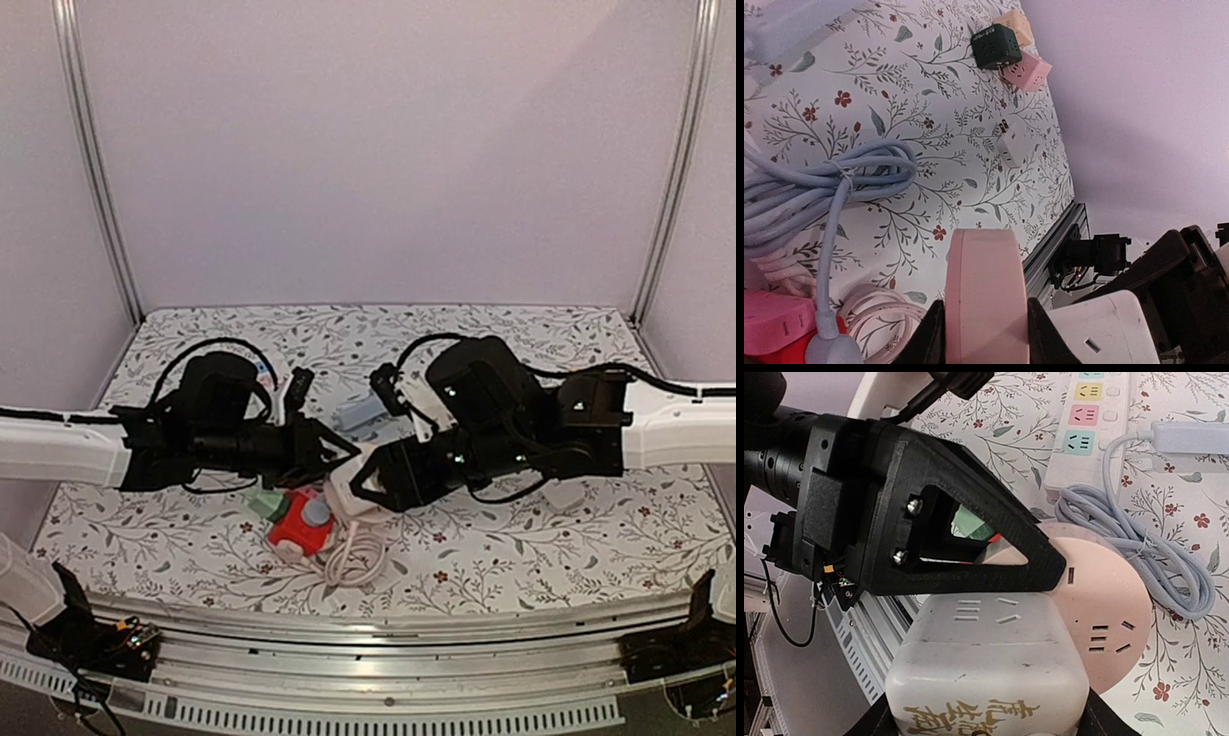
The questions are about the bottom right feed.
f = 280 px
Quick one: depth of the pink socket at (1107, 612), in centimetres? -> 11.4 cm
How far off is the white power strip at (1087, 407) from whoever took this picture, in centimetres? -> 27.6 cm
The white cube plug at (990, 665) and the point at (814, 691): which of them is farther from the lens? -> the point at (814, 691)
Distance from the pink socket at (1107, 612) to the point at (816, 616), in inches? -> 20.2 in
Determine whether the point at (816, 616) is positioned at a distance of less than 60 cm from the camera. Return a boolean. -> true
